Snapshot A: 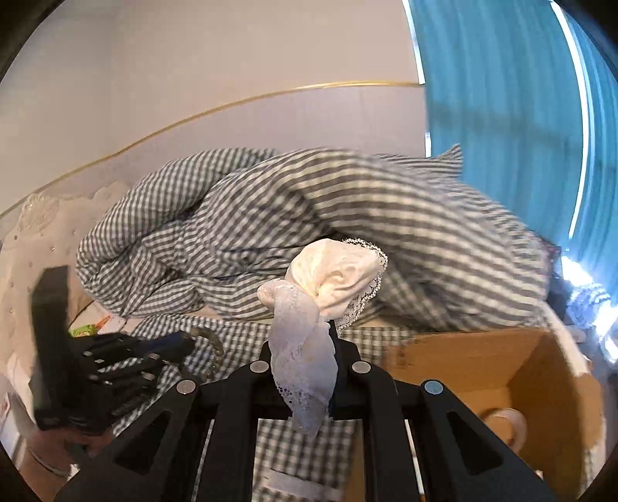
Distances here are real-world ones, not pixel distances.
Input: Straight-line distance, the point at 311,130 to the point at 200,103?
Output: I get 0.688 meters.
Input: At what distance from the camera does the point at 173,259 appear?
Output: 0.563 meters, roughly.
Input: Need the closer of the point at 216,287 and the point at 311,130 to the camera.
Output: Looks like the point at 216,287.
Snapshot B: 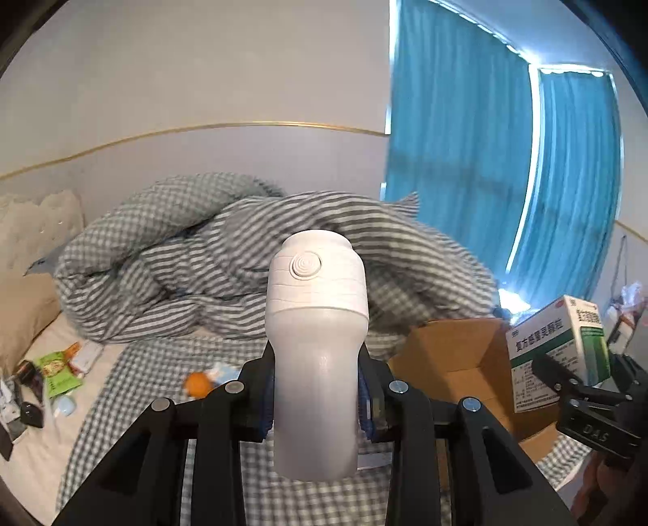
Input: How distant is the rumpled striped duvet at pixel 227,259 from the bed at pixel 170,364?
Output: Just about 0.284 meters.
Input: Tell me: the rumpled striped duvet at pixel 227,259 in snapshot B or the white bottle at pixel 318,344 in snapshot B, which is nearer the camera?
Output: The white bottle, I think.
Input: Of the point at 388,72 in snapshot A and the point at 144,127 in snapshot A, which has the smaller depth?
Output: The point at 388,72 in snapshot A is closer to the camera.
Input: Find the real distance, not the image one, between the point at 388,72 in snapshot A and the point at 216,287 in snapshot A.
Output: That's roughly 1.222 meters.
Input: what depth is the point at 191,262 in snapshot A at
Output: That's 0.544 meters.
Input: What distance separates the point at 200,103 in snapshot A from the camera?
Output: 1.062 meters, roughly.
